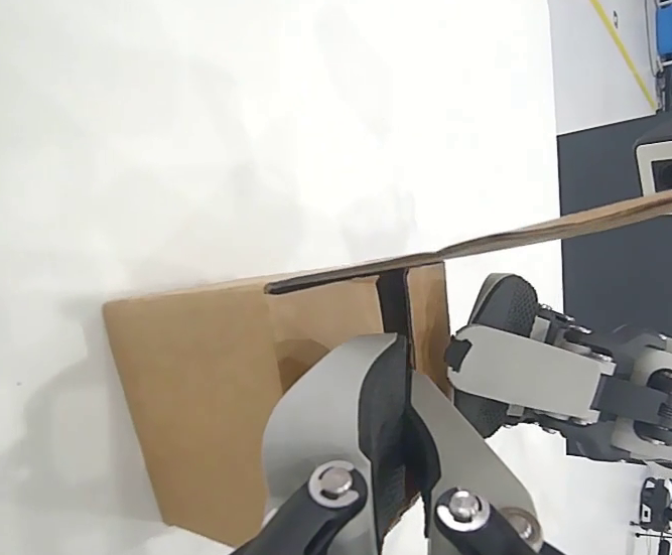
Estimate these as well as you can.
[request] What's the z-distance of the carton at (192, 388) from the camera? Round it. Write numbers in words.
[reply] Six inches.
[request] depth from camera for the point at (205, 334)
Round it. Write numbers in words.
[reply] Five inches.
[request] Say the depth of the point at (275, 362). Round it. Write numbers in words.
[reply] Five inches.
[request] How far is the point at (325, 180) from me, looking through this camera? Round it. Write numbers in words.
[reply] Ten inches.
